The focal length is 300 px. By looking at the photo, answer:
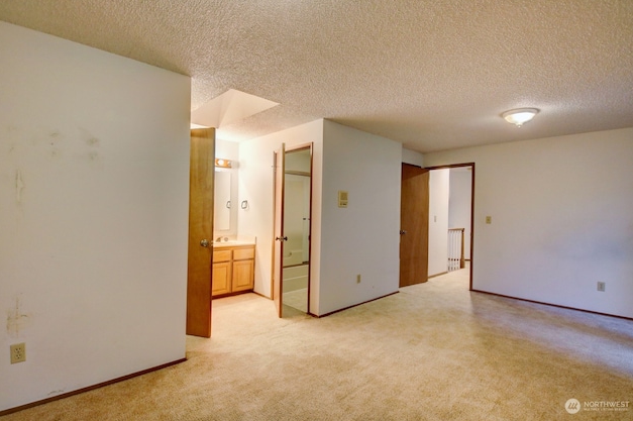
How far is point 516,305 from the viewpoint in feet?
13.7

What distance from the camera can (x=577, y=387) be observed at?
2.21 metres

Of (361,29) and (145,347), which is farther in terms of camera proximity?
(145,347)

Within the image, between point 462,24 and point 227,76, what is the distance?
1.73m

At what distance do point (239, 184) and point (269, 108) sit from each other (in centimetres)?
202

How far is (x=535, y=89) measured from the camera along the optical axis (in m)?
2.58

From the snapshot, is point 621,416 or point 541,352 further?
point 541,352

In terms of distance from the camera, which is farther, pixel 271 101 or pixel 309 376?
pixel 271 101

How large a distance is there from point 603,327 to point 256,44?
456 centimetres

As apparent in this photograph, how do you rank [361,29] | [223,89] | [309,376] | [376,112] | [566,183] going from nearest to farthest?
[361,29] → [309,376] → [223,89] → [376,112] → [566,183]

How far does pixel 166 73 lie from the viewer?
2367mm

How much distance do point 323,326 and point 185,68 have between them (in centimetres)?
276

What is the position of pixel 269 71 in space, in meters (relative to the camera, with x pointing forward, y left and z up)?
(2.36, 0.37, 1.09)

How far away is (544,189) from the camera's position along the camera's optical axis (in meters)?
4.27

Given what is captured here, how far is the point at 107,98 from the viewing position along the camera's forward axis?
2.12 metres

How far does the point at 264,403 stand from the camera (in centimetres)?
196

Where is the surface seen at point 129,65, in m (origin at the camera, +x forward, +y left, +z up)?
(2.20, 1.36, 1.06)

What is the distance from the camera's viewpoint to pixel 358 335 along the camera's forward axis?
10.0 feet

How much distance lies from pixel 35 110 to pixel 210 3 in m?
1.31

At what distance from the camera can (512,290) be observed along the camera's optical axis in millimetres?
4540

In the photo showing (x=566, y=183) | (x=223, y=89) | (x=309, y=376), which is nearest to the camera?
(x=309, y=376)

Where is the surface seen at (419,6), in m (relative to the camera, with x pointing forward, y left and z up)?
(1.57, -0.53, 1.06)

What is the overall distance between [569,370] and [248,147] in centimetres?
455
